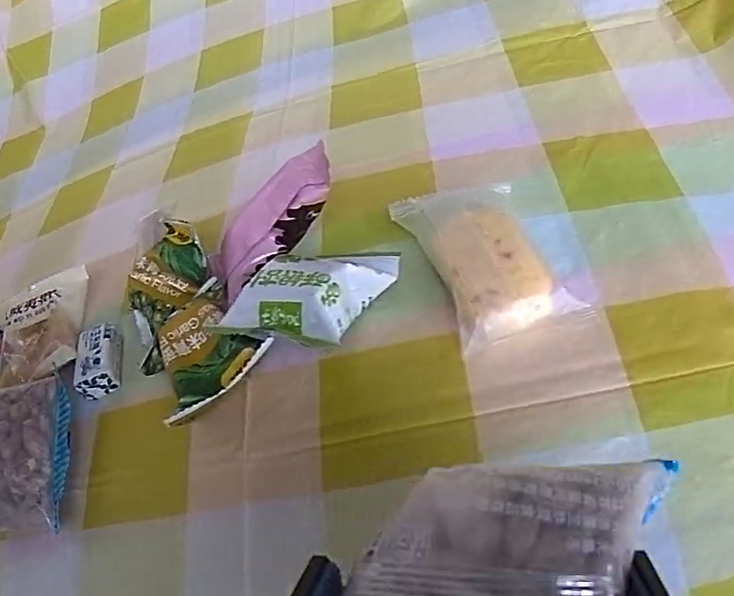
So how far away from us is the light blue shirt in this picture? I can't answer that: there isn't a light blue shirt in the photo.
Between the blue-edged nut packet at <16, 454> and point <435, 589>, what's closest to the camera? point <435, 589>
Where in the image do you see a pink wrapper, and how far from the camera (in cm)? <281, 218>, 24.9 cm
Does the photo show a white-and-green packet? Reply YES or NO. YES
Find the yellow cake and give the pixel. <493, 265>
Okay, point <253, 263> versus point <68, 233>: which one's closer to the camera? point <253, 263>
